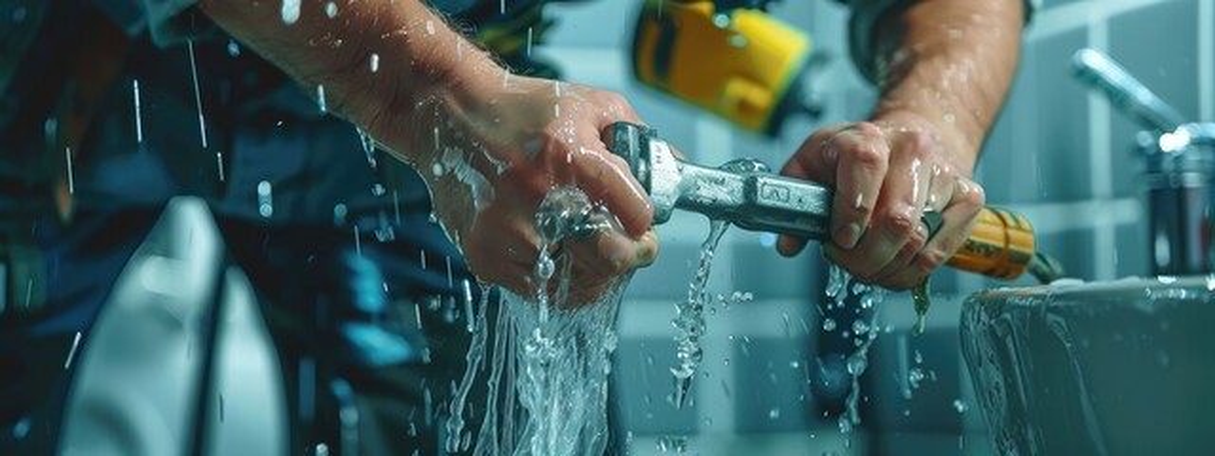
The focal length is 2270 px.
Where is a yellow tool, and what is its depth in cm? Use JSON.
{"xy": [803, 206], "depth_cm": 118.1}
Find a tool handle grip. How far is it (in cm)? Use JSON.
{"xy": [997, 246], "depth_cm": 129.4}
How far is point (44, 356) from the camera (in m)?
1.51
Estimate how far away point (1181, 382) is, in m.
1.03
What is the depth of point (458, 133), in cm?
111.9
